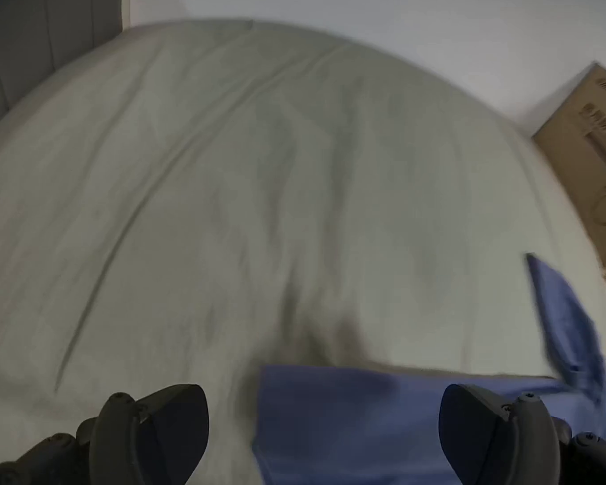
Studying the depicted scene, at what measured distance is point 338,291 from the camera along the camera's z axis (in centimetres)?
15.4

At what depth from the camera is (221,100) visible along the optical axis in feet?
0.792

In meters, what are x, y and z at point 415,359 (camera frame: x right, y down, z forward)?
(0.072, 0.074, 0.139)

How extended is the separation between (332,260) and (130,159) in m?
0.186

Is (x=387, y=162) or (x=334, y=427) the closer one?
(x=334, y=427)

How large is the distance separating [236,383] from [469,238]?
0.235 meters

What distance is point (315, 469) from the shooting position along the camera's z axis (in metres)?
0.095

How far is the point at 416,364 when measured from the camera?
137mm

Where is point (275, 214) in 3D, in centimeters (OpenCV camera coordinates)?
(-1.9, -1.9, 17.5)

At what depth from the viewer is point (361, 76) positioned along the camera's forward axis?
1.206 ft

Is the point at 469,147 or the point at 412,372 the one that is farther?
the point at 469,147

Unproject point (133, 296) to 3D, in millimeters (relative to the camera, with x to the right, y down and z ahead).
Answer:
(-99, 28, 125)

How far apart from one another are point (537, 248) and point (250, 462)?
40.7 cm

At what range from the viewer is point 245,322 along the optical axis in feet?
0.433

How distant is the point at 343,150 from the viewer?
0.761 feet

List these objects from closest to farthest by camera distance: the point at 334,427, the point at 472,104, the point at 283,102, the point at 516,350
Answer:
the point at 334,427 < the point at 516,350 < the point at 283,102 < the point at 472,104

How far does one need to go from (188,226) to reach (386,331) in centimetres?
14.4

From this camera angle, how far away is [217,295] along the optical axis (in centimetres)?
13.6

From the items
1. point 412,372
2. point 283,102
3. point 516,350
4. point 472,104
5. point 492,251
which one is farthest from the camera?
point 472,104

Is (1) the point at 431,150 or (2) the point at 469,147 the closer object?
(1) the point at 431,150

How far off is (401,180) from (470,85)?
0.749 m

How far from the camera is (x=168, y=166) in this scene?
7.08 inches

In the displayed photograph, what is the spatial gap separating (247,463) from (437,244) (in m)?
0.210
